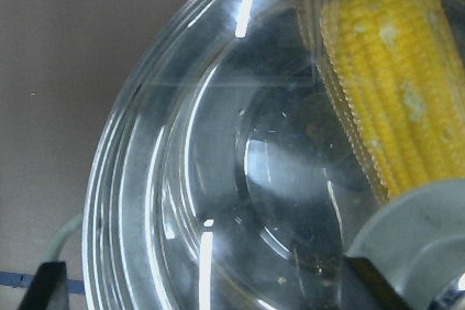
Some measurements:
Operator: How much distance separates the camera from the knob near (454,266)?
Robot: It's 0.131 metres away.
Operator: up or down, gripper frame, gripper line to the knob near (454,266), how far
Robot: Nudge it 0.016 metres up.
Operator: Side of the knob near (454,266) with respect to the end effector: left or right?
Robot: Easy: right.
